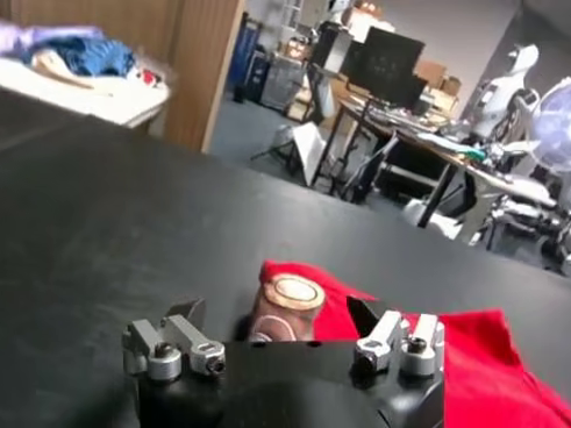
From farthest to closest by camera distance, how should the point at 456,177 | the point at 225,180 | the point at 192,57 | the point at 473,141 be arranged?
the point at 456,177, the point at 473,141, the point at 192,57, the point at 225,180

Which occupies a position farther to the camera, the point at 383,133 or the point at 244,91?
the point at 244,91

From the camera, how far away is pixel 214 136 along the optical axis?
144.17 inches

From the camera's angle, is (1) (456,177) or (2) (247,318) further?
(1) (456,177)

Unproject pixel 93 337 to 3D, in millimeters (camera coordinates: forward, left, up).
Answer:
(228, 119, -76)

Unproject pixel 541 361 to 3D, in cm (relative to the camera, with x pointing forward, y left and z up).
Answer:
(41.4, -26.8, -15.4)

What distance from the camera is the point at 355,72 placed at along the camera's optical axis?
7.188 ft

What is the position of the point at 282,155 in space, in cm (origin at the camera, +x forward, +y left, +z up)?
(378.3, 4.2, 57.8)

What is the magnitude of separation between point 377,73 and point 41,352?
86.68 inches

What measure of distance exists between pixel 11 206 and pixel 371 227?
456 millimetres

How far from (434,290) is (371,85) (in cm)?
189.5

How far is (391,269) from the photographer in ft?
1.569

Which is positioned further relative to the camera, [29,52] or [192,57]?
[192,57]

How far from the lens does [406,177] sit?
12.913 ft

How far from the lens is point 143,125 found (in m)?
1.101

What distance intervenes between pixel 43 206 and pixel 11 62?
544mm

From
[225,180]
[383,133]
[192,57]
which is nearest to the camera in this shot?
[225,180]

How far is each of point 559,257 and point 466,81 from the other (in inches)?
232.06

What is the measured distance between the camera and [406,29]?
671.1 cm

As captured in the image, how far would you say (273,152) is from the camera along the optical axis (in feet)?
12.491

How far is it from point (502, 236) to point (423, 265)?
11.849 feet

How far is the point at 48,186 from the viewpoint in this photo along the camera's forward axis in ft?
1.178

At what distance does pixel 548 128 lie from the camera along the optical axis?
5.082ft
